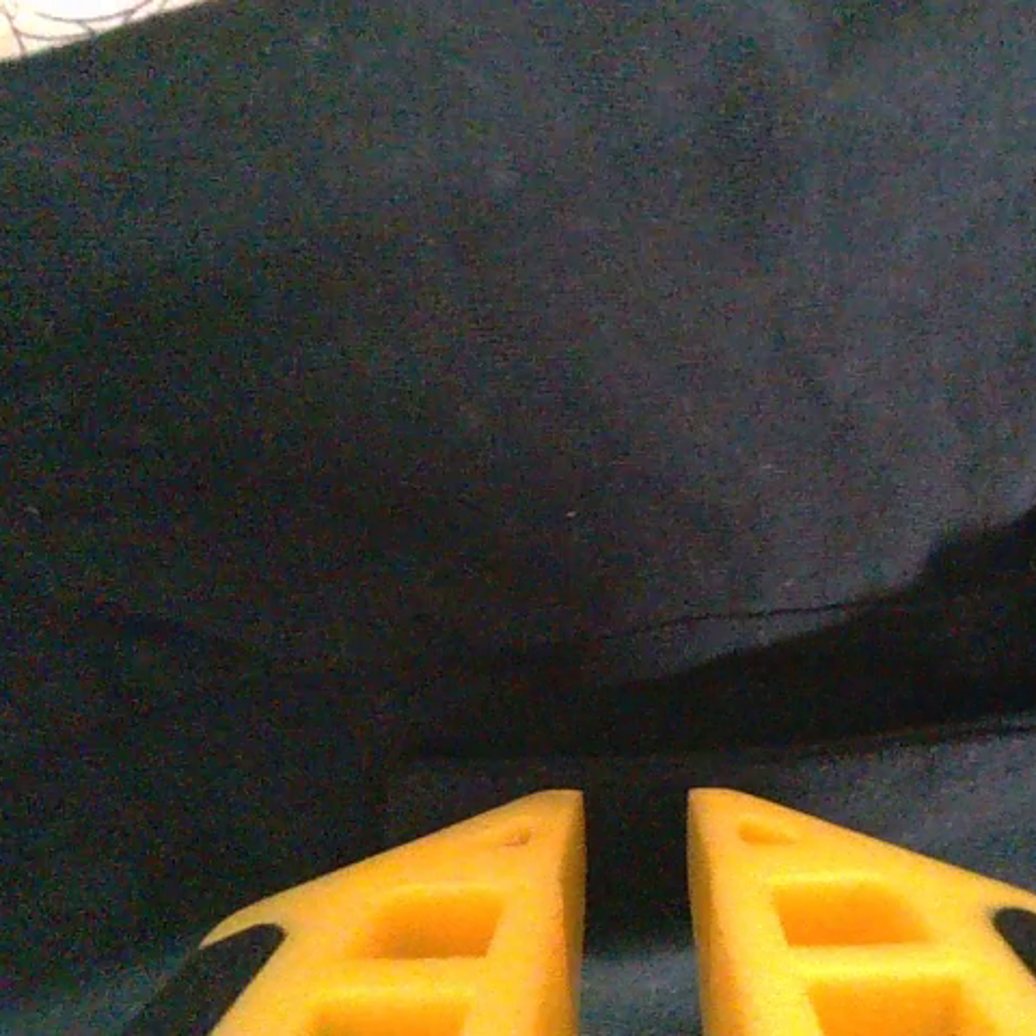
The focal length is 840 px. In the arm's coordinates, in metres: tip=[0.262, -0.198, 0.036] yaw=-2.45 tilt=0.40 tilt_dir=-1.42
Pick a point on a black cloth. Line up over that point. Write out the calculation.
Black cloth: pixel (469, 404)
Where the gripper would land: (633, 815)
Offset right in the picture ≈ -0.016 m
Offset up in the picture ≈ 0.047 m
Picture right, in the arm's axes = (cos(yaw), sin(yaw)) = (cos(-2.45), sin(-2.45)) = (-0.770, -0.638)
Picture up, in the arm's axes = (-sin(yaw), cos(yaw)) = (0.638, -0.770)
Move = offset right · picture right + offset up · picture up = -0.016 · (-0.770, -0.638) + 0.047 · (0.638, -0.770) = (0.042, -0.026) m
New position = tip + move = (0.262, -0.198) + (0.042, -0.026) = (0.304, -0.224) m
Length of the move = √(0.042² + (-0.026)²) = 0.049 m
Already lined up (within 0.02 m)? 0.049 ≥ 0.02, so no
